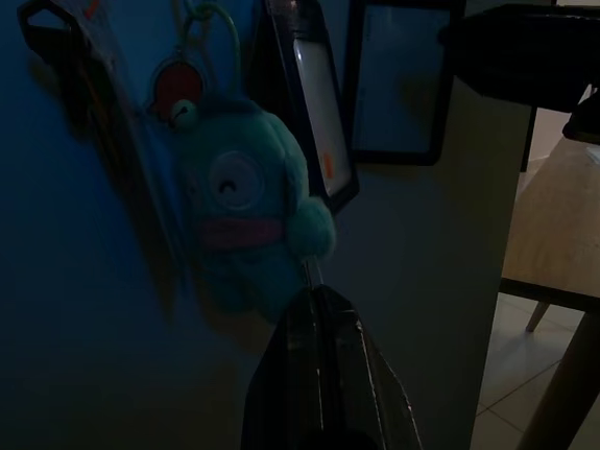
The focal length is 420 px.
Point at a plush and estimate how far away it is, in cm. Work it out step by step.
Pixel: (246, 213)
Edge pixels: (191, 235), (308, 182)
Size in pixels = sqrt((308 - 191)**2 + (235 - 182)**2) = 128 px
True size ~ 5.7 cm
Depth = focal length * true size / size in pixels = 420 * 5.7 / 128 = 18.7 cm
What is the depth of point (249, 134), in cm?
16.8
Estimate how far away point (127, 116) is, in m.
0.173
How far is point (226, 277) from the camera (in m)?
0.188
